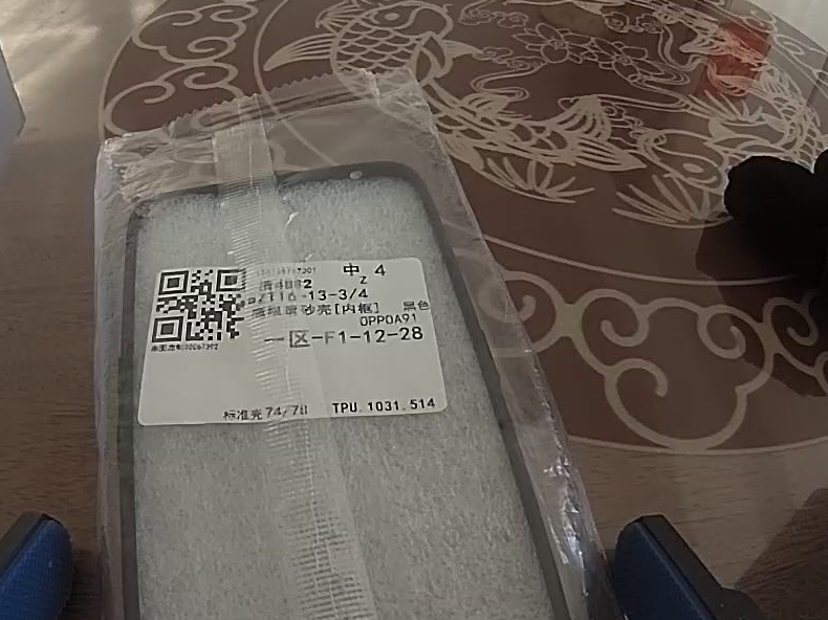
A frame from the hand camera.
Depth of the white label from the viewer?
Depth: 0.129 m.
